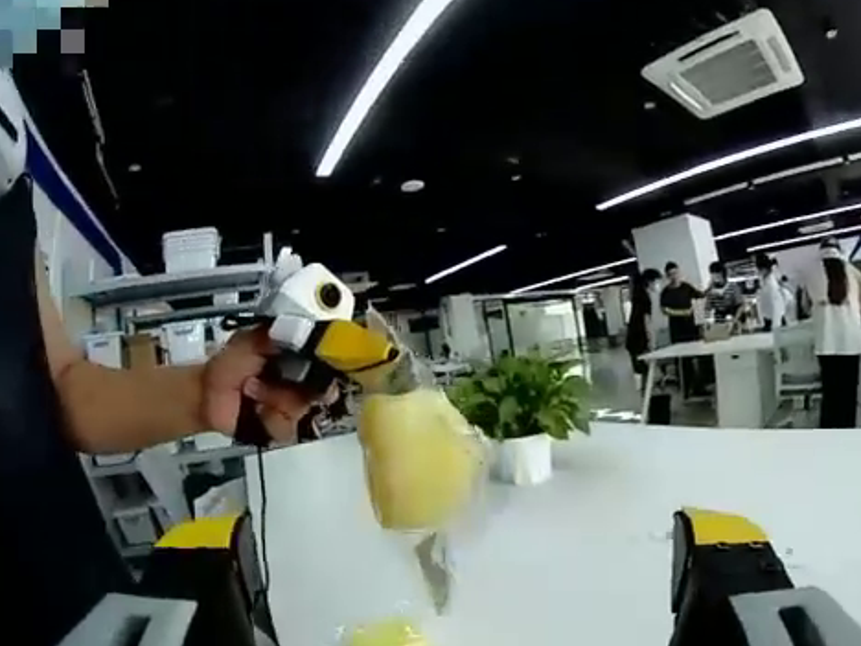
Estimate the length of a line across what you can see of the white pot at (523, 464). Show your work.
Actual size ≈ 13.7 cm
Opposite edges: (495, 460), (551, 460)
Size in the image = 551 - 495 = 56 px
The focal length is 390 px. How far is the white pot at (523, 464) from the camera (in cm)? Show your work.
Distance = focal length * actual size / size in the image = 390 * 13.7 / 56 = 95.4 cm
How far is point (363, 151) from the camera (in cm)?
289.5
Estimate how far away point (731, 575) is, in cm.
6.3
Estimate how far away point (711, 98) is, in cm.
171.2
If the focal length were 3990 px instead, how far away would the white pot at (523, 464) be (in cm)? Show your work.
Distance = focal length * actual size / size in the image = 3990 * 13.7 / 56 = 976.1 cm
